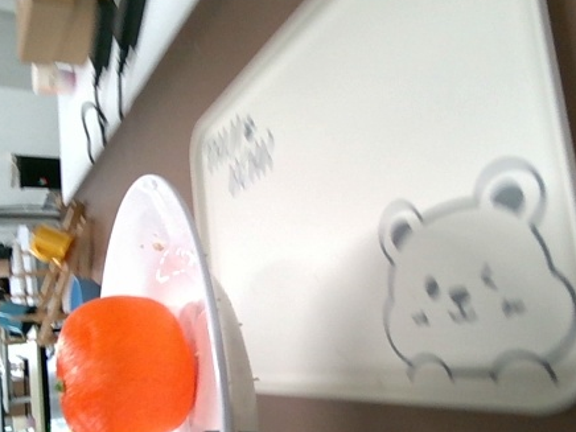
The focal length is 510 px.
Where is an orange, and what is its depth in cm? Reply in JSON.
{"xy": [124, 358], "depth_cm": 22.2}
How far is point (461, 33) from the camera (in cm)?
25.6
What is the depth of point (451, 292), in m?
0.267
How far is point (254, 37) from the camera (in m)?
0.442
